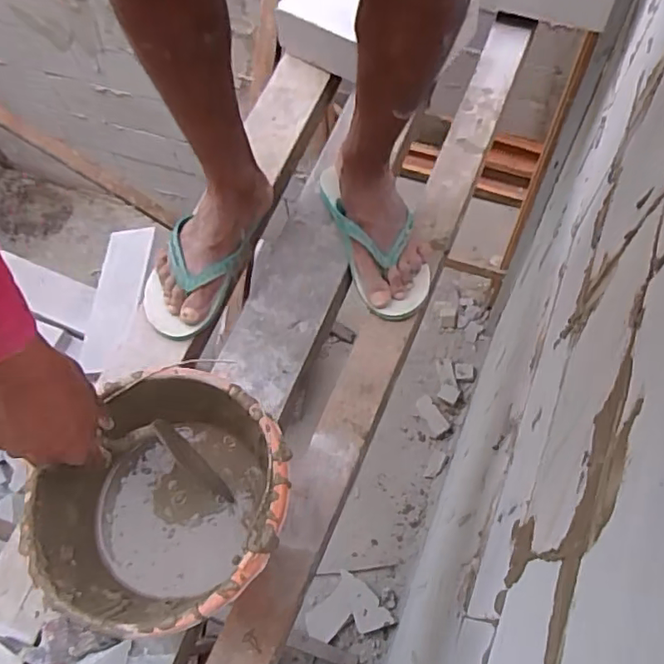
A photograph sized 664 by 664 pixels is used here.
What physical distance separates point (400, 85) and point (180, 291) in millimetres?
380

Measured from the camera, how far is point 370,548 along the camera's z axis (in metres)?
2.463

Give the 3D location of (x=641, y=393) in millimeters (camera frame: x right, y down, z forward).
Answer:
(184, 38, 329)

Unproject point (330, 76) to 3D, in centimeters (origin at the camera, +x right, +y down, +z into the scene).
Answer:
(0.1, -41.5, 103.6)

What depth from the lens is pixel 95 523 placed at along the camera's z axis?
593 millimetres

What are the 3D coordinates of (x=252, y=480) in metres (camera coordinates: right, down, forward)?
(-0.087, 0.167, 0.617)

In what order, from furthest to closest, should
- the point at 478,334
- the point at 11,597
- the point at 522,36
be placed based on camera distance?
the point at 478,334 > the point at 522,36 > the point at 11,597

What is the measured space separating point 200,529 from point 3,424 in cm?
23.8

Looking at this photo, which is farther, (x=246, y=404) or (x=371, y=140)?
(x=371, y=140)

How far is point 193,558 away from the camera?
57.8 cm

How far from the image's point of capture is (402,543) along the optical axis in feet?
8.130

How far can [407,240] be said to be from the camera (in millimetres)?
831

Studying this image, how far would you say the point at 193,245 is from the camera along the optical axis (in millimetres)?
815

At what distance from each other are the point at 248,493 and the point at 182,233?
38.8 cm

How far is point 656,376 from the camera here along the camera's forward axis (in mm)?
313

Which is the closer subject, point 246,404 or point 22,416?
point 22,416

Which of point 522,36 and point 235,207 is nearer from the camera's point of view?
point 235,207

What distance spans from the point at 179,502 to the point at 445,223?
0.564 meters

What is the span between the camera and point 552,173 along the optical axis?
69.87 inches

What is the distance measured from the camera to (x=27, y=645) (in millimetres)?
614

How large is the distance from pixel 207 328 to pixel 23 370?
428 millimetres

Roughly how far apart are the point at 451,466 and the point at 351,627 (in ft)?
2.710

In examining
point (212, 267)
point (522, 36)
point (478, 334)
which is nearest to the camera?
point (212, 267)
